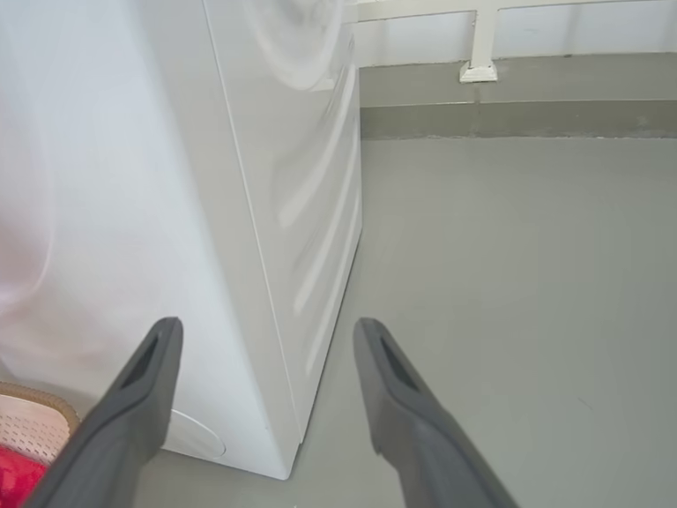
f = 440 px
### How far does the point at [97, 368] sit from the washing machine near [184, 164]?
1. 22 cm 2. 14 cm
1

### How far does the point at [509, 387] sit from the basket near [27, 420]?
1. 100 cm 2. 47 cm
2

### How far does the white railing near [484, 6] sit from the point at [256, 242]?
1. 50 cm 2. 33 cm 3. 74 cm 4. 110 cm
3

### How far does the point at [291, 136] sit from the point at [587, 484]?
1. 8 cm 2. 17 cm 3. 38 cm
3

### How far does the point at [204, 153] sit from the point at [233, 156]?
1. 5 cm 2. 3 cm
2

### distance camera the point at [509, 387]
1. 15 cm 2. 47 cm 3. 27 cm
2

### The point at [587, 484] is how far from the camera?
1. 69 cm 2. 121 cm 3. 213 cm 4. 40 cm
4

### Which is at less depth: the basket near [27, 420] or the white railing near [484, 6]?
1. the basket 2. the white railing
1

